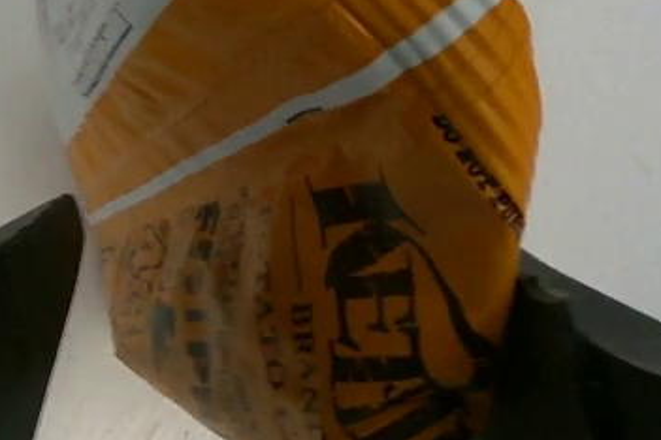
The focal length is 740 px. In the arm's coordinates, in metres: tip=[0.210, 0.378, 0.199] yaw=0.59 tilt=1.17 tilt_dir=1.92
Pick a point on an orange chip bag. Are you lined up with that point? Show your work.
Orange chip bag: at (302, 125)
Spot straight below the gripper: (47, 257)
Gap right in the picture ≈ -0.025 m (measured parallel to the ground, though from here the point appears right of the landing spot)
Gap up in the picture ≈ 0.004 m
Picture right, in the arm's axes = (cos(yaw), sin(yaw)) = (cos(0.59), sin(0.59)) = (0.831, 0.556)
Picture up, in the arm's axes = (-sin(yaw), cos(yaw)) = (-0.556, 0.831)
Move = gap right · picture right + gap up · picture up = -0.025 · (0.831, 0.556) + 0.004 · (-0.556, 0.831) = (-0.023, -0.011) m
Target = tip + move = (0.210, 0.378) + (-0.023, -0.011) = (0.187, 0.367) m
Length of the move = √((-0.023)² + (-0.011)²) = 0.025 m
Lined up (within 0.02 m)? 0.025 ≥ 0.02, so no
